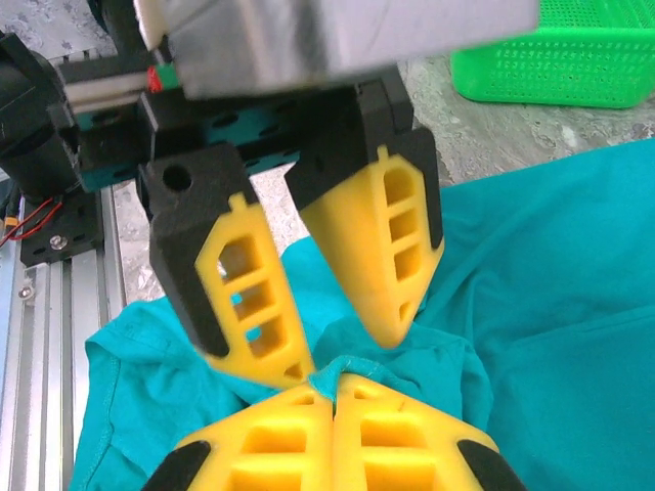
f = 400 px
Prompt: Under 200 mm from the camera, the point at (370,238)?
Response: yes

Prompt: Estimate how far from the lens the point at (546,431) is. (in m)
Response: Roughly 0.228 m from the viewpoint.

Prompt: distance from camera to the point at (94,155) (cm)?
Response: The point at (94,155) sits about 9.8 cm away.

